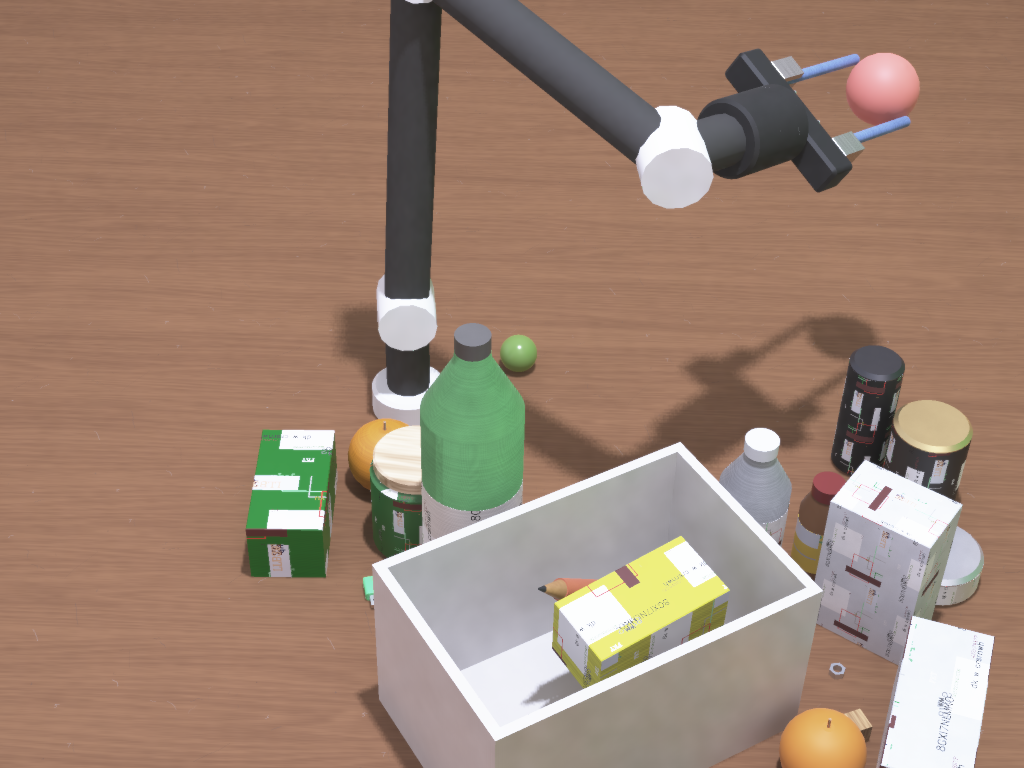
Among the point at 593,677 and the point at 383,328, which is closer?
the point at 593,677

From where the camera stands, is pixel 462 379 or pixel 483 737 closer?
pixel 483 737

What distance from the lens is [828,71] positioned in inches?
59.50

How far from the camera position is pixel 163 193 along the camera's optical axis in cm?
203.0

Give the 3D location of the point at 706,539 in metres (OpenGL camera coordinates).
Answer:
(0.169, -0.135, -1.450)

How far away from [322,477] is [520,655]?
0.834 feet

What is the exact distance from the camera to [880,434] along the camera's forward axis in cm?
163.2

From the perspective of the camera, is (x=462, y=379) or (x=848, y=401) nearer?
(x=462, y=379)

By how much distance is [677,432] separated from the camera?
1.718 metres

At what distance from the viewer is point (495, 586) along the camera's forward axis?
4.672 feet

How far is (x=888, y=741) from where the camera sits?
4.280 feet

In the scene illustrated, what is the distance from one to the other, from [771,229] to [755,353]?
0.239 m

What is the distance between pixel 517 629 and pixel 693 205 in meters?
0.737

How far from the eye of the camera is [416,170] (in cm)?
152.3

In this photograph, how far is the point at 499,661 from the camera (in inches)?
58.22

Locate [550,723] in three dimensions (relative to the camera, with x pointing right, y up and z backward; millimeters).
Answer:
(28, -251, -1232)

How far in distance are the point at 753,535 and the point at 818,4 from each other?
1279 millimetres

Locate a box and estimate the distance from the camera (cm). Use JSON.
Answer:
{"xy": [883, 558], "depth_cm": 142.7}
